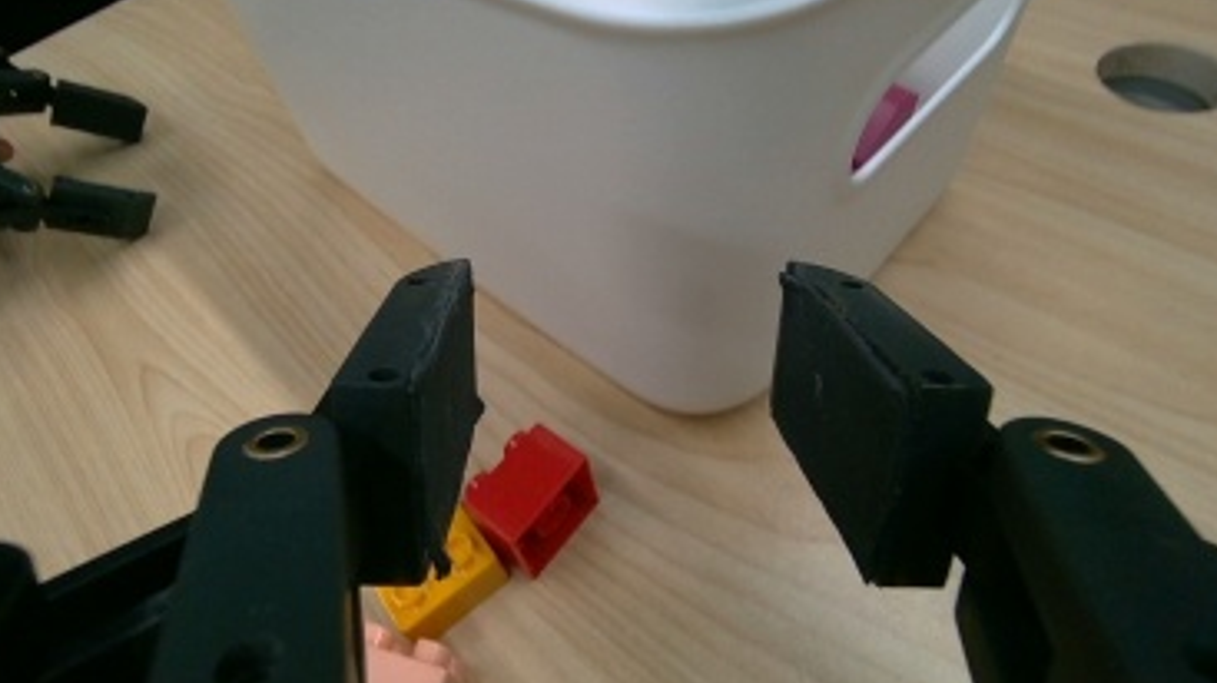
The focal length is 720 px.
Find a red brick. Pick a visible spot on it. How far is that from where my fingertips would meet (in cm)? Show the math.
Where the fingertips would meet: at (625, 337), depth ≈ 11.2 cm
Red brick: at (532, 498), depth ≈ 19.3 cm
Forward = object depth − fingertip depth = 19.3 − 11.2 = 8.1 cm
Right of the fingertips ≈ -1.9 cm
Down from the fingertips ≈ 4.8 cm
Distance = √(forward² + right² + down²) = √(8.1² + (-1.9)² + 4.8²) = 9.6 cm
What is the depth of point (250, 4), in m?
0.239
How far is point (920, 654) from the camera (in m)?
0.184
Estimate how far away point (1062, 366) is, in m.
0.228
